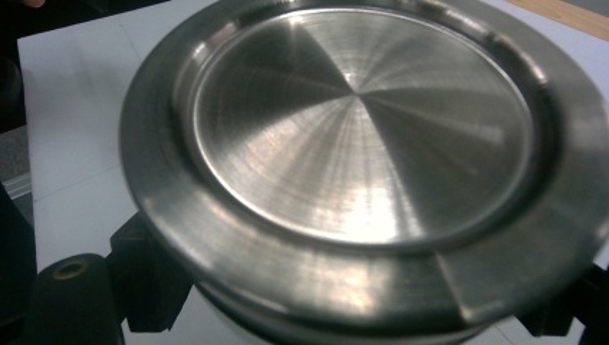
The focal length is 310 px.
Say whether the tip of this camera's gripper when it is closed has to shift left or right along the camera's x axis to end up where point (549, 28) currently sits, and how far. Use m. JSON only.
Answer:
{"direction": "right", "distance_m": 0.255}

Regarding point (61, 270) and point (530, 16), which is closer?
point (61, 270)

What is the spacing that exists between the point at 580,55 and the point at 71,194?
458 millimetres

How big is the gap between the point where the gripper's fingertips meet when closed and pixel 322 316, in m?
0.06

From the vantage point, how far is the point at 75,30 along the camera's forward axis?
35.4 centimetres

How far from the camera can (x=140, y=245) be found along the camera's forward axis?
7.3 cm

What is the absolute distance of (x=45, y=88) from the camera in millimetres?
292

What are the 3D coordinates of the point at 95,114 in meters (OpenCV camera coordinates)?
(-0.180, -0.051, 0.268)

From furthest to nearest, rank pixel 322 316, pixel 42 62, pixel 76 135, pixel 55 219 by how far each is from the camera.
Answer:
1. pixel 42 62
2. pixel 76 135
3. pixel 55 219
4. pixel 322 316

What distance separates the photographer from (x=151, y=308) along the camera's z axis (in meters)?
0.08

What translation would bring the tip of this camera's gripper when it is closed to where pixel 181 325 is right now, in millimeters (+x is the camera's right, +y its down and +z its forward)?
(-73, 72, 51)

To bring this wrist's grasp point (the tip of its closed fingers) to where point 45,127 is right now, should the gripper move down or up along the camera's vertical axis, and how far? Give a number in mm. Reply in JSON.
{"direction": "up", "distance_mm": 47}

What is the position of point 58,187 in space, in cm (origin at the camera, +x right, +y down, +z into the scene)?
(-17.6, 1.0, 22.2)

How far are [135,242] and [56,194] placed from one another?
0.651 ft

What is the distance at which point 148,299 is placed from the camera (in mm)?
76

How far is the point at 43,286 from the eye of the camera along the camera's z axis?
63mm

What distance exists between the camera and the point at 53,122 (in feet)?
0.86

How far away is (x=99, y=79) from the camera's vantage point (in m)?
0.30

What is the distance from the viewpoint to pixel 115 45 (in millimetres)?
334

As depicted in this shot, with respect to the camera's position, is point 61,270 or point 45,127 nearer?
point 61,270

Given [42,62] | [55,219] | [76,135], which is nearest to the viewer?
[55,219]

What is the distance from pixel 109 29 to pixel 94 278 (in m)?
0.39

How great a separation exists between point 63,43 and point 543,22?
1.725 ft

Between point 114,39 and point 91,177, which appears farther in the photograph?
point 114,39

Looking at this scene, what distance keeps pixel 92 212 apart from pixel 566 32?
0.47 metres

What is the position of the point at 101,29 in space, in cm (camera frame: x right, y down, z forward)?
(-23.2, -16.5, 35.5)

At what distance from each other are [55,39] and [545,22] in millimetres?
541
